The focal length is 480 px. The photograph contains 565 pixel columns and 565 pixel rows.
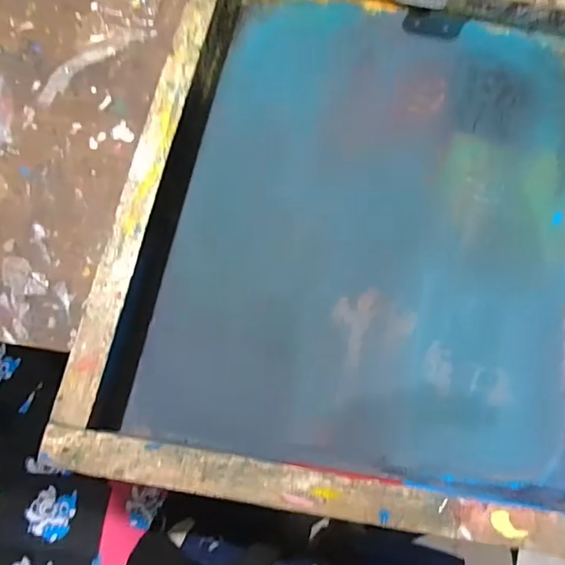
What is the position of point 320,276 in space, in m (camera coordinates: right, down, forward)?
(0.036, -0.005, 0.446)

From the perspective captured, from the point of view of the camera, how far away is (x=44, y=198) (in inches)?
18.57

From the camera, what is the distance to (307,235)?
0.456 meters

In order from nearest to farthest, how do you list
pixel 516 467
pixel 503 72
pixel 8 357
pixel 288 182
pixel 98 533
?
1. pixel 516 467
2. pixel 288 182
3. pixel 503 72
4. pixel 98 533
5. pixel 8 357

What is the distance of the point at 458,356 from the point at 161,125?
34.0cm

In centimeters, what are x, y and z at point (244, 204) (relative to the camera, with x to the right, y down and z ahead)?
(-3.5, -7.3, 45.9)

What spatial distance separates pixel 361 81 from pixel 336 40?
0.195 ft

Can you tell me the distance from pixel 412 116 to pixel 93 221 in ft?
1.090

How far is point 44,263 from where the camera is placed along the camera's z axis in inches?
17.61

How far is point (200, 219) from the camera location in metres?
0.451

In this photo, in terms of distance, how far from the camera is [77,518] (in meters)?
0.961

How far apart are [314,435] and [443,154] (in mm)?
305

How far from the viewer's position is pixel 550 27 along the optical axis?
1.700ft

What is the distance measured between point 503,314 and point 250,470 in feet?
0.886

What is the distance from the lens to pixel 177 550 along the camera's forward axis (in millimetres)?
434

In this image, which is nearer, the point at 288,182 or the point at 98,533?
the point at 288,182

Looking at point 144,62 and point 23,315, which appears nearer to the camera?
point 23,315

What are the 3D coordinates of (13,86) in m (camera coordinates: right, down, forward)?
(-0.268, -0.196, 0.508)

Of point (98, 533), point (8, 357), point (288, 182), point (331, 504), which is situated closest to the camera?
point (331, 504)

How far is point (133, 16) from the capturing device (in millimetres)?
539

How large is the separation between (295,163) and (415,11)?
0.783ft

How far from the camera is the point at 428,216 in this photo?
1.520 ft
